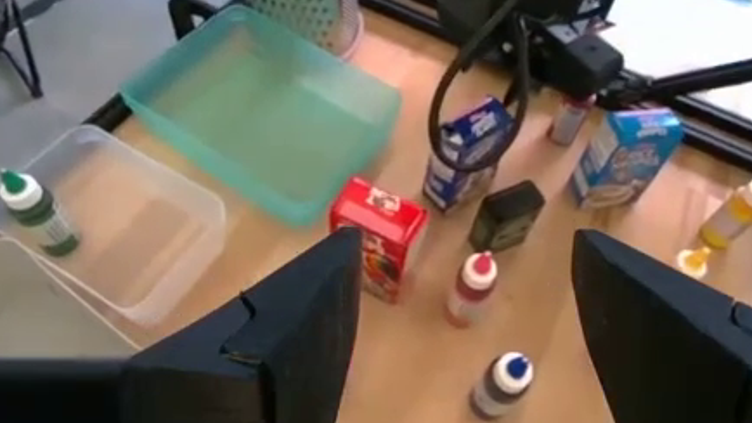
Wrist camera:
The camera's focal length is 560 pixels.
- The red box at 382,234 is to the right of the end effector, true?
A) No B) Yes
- A
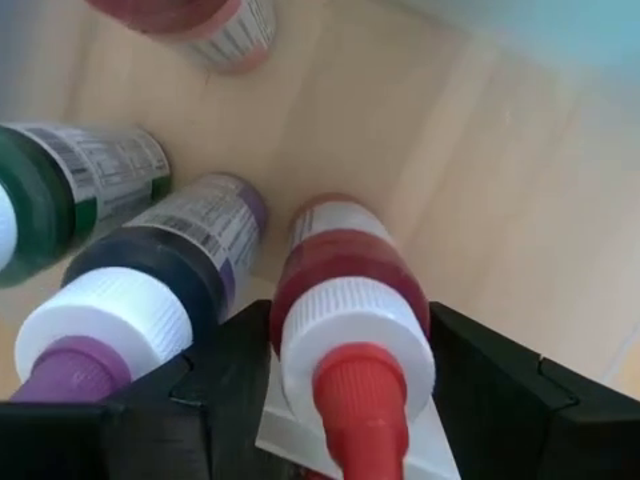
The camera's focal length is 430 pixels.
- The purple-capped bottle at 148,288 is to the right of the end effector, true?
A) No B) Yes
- A
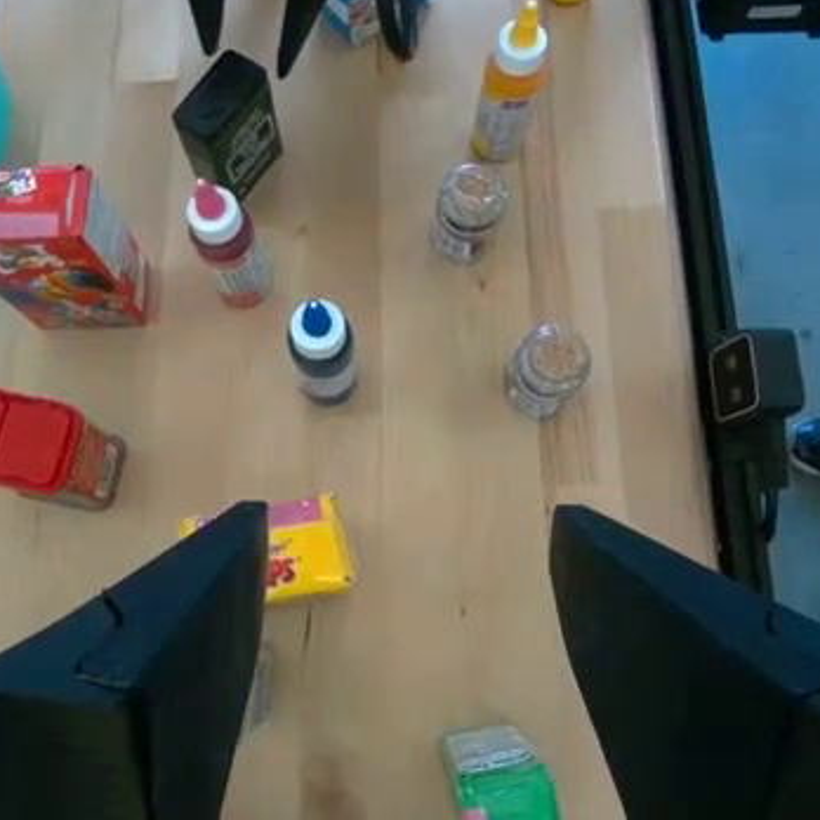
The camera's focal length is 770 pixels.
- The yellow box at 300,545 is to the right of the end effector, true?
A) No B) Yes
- A
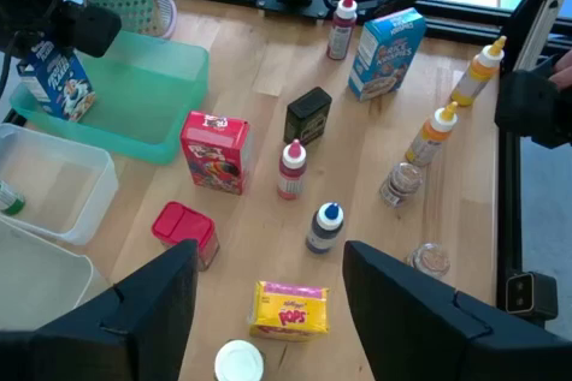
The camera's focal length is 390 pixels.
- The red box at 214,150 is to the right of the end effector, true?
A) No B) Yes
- A
